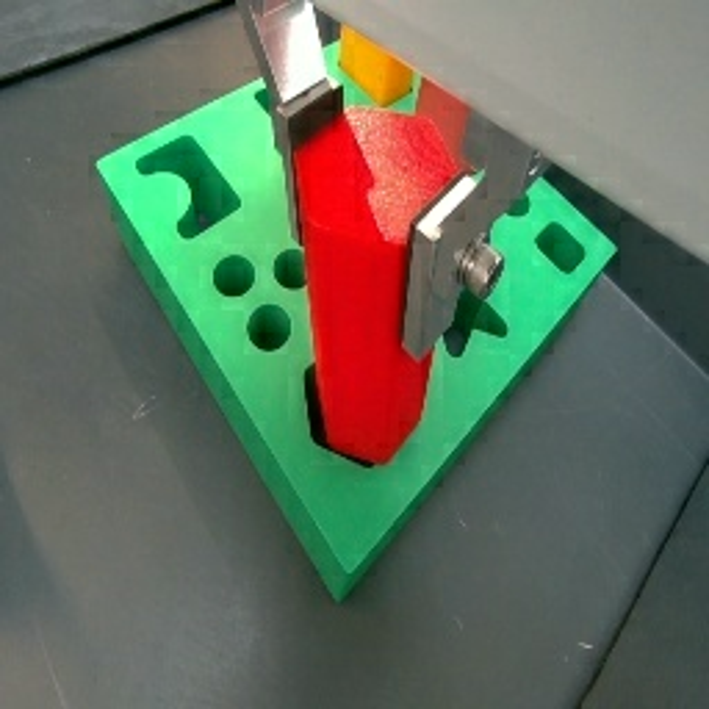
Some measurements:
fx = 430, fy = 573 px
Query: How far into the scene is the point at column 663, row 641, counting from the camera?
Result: Its depth is about 8.2 in.
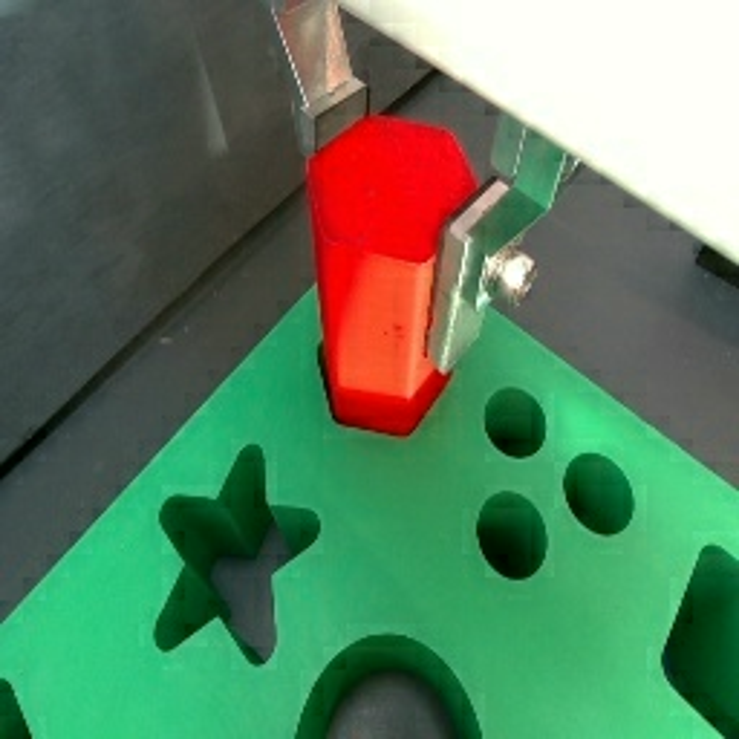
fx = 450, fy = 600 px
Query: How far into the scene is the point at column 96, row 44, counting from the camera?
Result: Its depth is about 9.7 in.
